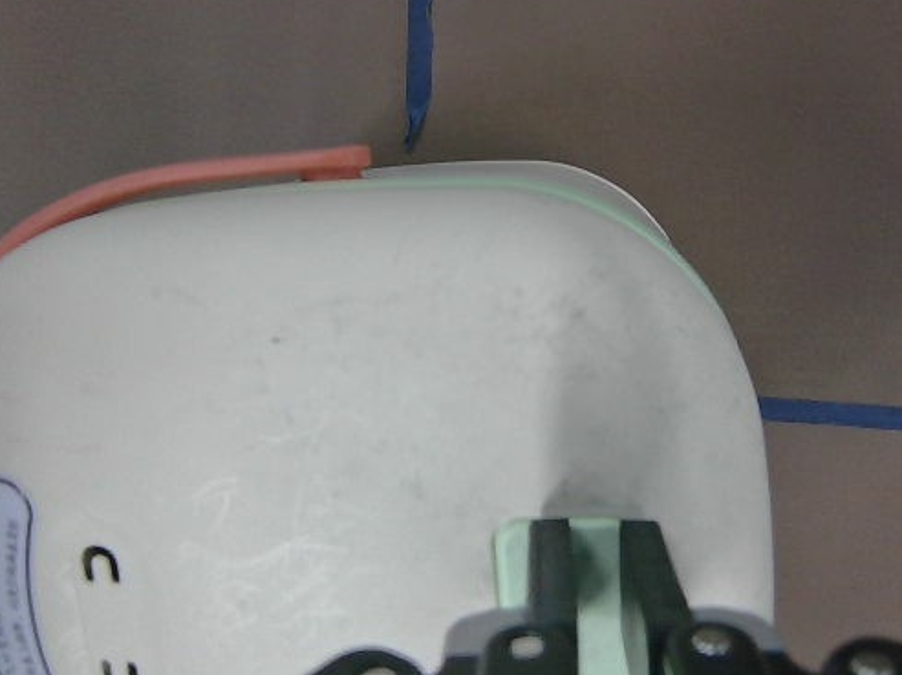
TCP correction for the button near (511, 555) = Left: 16 mm, up: 3 mm.
